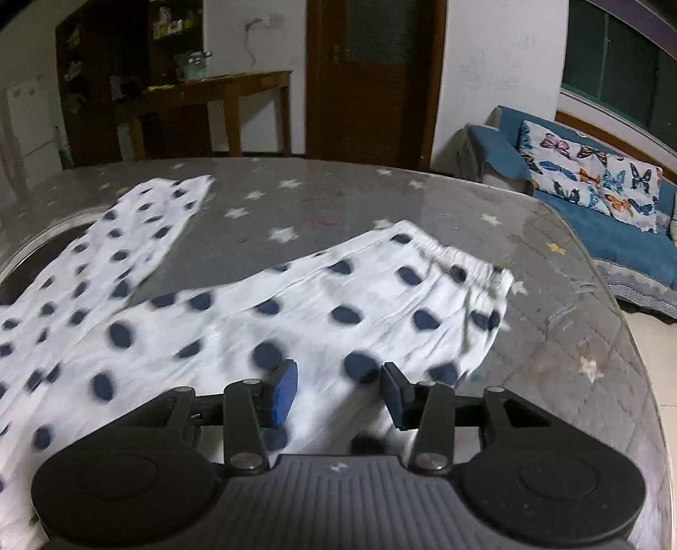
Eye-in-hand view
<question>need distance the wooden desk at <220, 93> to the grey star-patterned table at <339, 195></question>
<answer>130.4 cm.</answer>
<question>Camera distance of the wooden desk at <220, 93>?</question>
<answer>118.6 cm.</answer>
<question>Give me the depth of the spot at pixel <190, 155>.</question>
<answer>229.4 cm.</answer>
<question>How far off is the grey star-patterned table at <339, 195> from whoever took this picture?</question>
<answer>34.9 cm.</answer>
